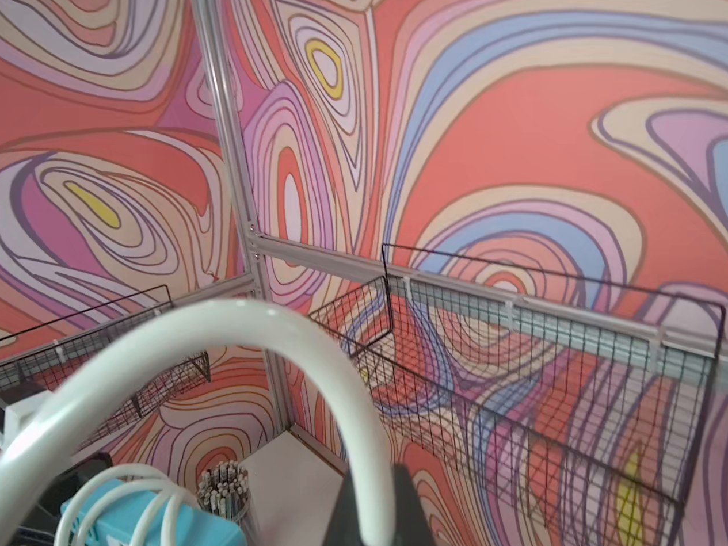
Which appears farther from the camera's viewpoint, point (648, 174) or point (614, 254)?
point (614, 254)

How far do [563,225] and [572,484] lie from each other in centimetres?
31.0

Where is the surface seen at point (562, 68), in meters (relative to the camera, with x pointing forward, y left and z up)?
(0.374, -0.197, 0.188)

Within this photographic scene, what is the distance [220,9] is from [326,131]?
347 millimetres

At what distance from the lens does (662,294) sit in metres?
0.360

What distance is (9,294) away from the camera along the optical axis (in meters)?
0.625

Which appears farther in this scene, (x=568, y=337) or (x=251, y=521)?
(x=251, y=521)

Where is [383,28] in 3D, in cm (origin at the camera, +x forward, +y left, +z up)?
(51.2, -2.7, 30.5)

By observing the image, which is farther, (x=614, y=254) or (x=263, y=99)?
(x=263, y=99)

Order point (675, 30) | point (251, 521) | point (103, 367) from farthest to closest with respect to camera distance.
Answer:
point (251, 521) → point (675, 30) → point (103, 367)

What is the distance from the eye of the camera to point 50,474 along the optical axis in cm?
6.6

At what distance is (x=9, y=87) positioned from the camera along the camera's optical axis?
589mm

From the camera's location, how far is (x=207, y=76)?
777 millimetres

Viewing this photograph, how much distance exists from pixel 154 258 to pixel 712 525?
887 millimetres

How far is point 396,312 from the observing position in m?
0.643

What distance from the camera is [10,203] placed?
60.9cm

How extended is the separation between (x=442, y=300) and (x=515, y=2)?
31.5 cm

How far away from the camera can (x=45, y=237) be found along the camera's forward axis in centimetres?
64.5

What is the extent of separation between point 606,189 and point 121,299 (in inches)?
30.99

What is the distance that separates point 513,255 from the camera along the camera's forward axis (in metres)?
0.466

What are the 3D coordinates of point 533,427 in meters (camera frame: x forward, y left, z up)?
(0.509, -0.226, -0.191)

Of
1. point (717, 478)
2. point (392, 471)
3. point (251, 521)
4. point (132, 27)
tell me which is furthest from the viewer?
point (132, 27)

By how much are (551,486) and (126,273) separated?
772 mm
